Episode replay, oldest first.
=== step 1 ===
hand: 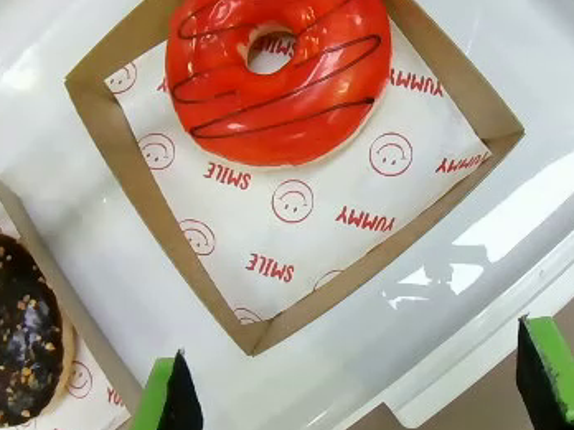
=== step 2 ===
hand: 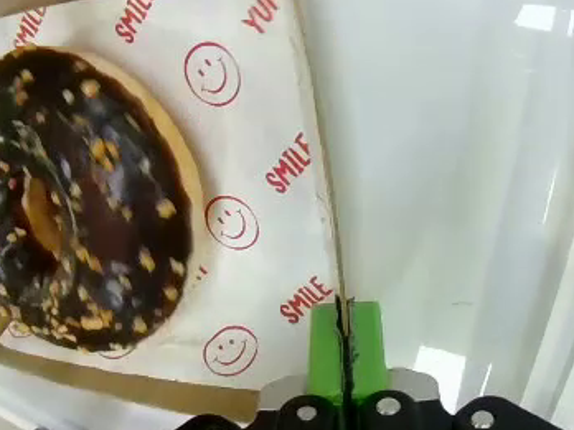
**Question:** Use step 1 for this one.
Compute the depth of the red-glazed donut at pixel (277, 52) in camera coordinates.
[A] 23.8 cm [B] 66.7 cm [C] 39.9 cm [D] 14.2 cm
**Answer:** A

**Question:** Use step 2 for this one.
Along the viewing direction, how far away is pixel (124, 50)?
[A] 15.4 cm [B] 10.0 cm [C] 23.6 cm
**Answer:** A

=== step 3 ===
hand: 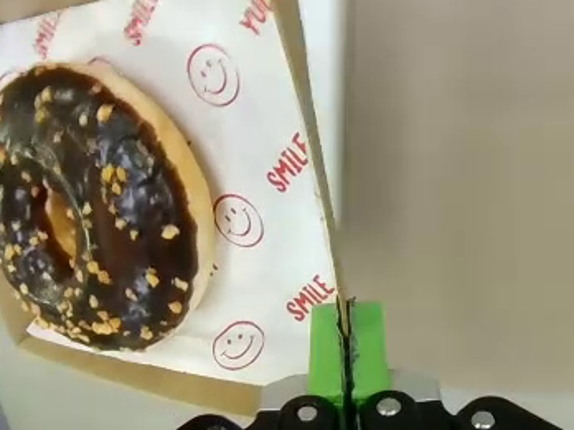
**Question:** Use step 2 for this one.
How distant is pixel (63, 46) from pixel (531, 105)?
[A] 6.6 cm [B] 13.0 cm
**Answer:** B

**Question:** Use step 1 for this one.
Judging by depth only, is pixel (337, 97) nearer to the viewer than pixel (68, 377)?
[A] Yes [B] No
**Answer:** A

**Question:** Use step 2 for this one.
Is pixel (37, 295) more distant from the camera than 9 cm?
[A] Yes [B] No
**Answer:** A

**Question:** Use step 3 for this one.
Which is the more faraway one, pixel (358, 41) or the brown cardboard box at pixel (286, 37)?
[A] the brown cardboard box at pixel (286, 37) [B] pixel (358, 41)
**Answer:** B

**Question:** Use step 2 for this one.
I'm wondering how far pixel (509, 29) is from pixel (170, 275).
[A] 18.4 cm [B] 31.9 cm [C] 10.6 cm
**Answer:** C

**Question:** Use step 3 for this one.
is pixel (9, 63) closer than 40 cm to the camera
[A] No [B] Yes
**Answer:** B

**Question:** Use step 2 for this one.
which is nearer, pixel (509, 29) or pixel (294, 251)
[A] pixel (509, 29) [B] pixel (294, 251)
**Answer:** A

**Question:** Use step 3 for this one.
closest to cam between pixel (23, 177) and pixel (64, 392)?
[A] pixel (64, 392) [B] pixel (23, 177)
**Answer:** B

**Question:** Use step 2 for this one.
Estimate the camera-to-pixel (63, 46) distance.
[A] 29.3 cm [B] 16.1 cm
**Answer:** B

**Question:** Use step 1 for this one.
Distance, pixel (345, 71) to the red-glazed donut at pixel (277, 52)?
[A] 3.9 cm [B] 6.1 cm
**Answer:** A

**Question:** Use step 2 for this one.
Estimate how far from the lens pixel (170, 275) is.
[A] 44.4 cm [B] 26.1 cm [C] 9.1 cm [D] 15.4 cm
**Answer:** D

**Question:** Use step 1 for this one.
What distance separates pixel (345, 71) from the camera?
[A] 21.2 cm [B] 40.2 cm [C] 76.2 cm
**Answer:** A

